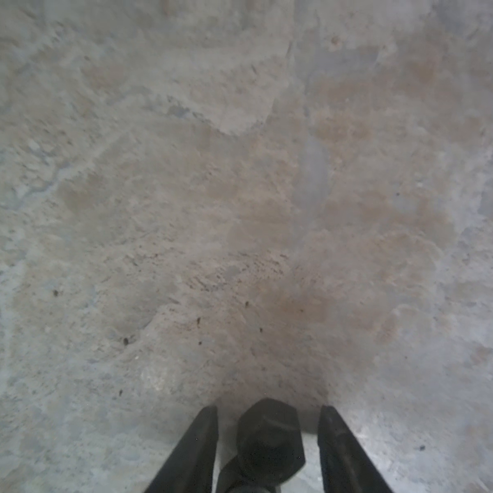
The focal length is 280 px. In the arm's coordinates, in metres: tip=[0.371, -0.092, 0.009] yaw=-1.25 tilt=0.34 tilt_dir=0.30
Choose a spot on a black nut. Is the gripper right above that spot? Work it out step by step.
Black nut: pixel (271, 457)
Spot straight below the gripper: (266, 421)
Offset right in the image ≈ 0.002 m
Offset up in the image ≈ -0.004 m
Image right, in the arm's axes = (cos(yaw), sin(yaw)) = (cos(-1.25), sin(-1.25)) = (0.315, -0.949)
Image up, in the arm's axes = (-sin(yaw), cos(yaw)) = (0.949, 0.315)
Move = offset right × image right + offset up × image up = 0.002 × (0.315, -0.949) + (-0.004) × (0.949, 0.315) = (-0.003, -0.003) m
Goal = tip + move = (0.371, -0.092) + (-0.003, -0.003) = (0.368, -0.095) m
Distance to move = √((-0.003)² + (-0.003)²) = 0.004 m
Lined up (within 0.02 m)? 0.004 < 0.02, so yes
